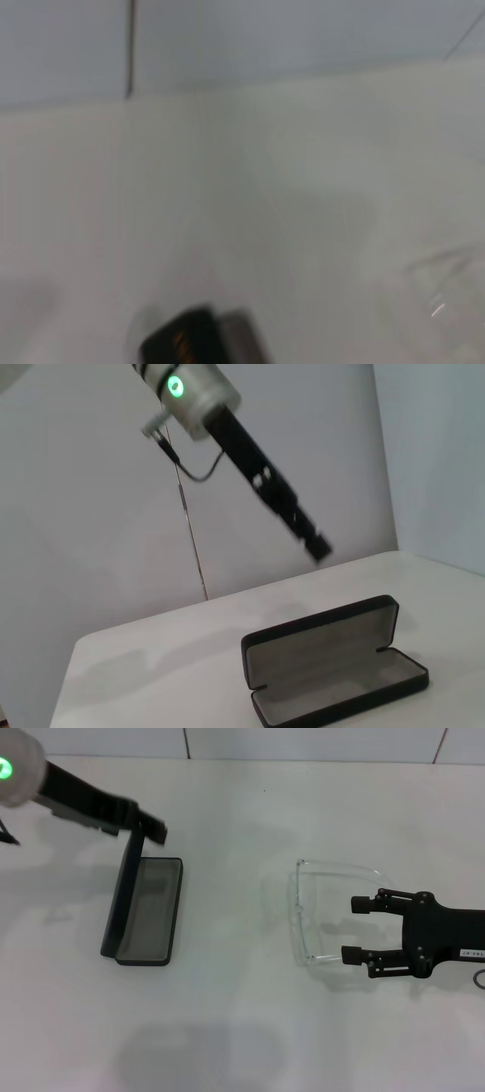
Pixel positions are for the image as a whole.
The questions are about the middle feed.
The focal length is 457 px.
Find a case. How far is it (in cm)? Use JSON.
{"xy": [334, 670], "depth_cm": 51.4}
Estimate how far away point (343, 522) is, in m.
0.899
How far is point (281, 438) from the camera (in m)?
0.836
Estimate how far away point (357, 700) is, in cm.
45.0
